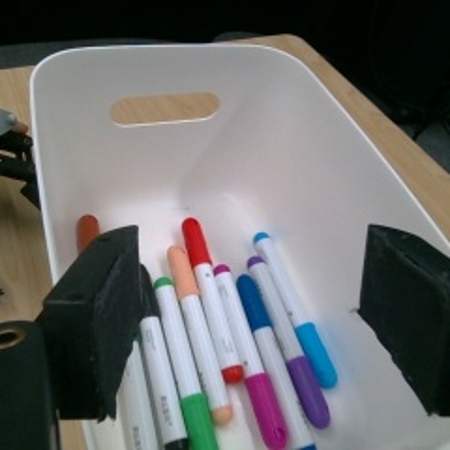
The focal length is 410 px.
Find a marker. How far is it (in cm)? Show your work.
Pixel: (195, 248)
Edge pixels: (187, 218), (235, 381)
Apparent size = √((235 − 187)² + (381 − 218)²) = 170 px
Real size ≈ 13.3 cm
Distance from the camera = focal length × real size / apparent size = 410 × 13.3 / 170 = 32.1 cm
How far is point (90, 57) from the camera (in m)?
0.247
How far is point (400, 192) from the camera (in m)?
0.225
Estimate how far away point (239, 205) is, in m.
0.374
